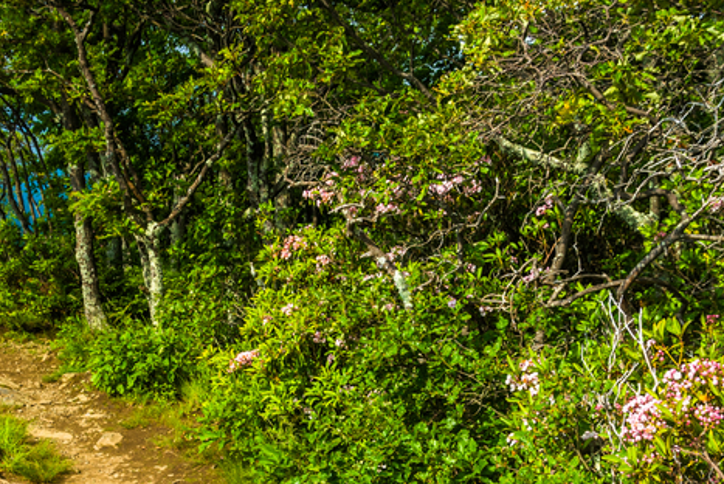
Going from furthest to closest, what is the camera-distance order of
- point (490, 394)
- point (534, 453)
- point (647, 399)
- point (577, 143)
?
1. point (577, 143)
2. point (490, 394)
3. point (534, 453)
4. point (647, 399)

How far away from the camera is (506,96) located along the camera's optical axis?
783 centimetres

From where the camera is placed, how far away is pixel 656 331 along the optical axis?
425 cm

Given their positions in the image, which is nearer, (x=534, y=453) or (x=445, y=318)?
(x=534, y=453)

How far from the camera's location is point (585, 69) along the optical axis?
7423 mm

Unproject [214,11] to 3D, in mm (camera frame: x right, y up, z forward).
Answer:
(-2515, 3819, 13485)

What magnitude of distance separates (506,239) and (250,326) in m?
2.92

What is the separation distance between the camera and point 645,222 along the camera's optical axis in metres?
6.99

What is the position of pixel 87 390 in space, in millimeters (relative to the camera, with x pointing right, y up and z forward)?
(-4297, -2320, 11629)

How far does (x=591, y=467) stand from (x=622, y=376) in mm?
548

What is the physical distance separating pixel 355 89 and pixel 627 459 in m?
8.47

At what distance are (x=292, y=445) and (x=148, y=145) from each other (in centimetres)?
1053

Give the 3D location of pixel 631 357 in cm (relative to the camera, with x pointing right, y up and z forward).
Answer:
(143, -63, 414)

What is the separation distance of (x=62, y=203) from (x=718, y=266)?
51.1 ft

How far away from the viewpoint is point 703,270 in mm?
7296

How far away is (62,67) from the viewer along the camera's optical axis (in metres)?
14.4

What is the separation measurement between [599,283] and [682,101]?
2009mm

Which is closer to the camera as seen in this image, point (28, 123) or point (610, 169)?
point (610, 169)

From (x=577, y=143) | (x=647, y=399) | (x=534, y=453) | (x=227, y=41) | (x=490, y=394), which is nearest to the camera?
(x=647, y=399)

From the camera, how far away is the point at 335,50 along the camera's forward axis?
1013 cm

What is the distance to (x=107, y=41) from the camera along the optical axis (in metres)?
14.5

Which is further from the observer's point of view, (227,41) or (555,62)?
(227,41)

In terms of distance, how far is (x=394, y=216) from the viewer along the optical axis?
9.14 meters
